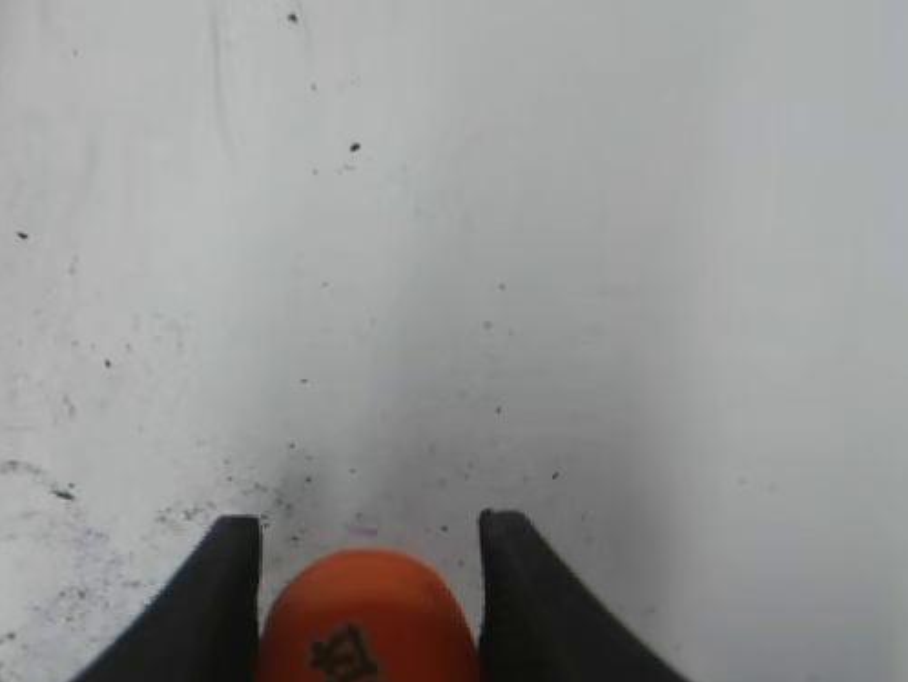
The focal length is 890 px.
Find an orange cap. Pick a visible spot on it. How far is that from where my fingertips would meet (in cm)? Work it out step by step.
Where the fingertips would meet: pixel (373, 591), depth ≈ 12.1 cm
Orange cap: pixel (367, 675), depth ≈ 10.7 cm
Ahead = object depth − fingertip depth = 10.7 − 12.1 = -1.4 cm
Right of the fingertips ≈ -0.1 cm
Down from the fingertips ≈ 0.7 cm
Total distance = √(ahead² + right² + down²) = √((-1.4)² + (-0.1)² + 0.7²) = 1.6 cm
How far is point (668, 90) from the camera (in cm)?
16.0
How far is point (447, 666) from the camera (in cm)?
10.9
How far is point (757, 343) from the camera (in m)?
0.152
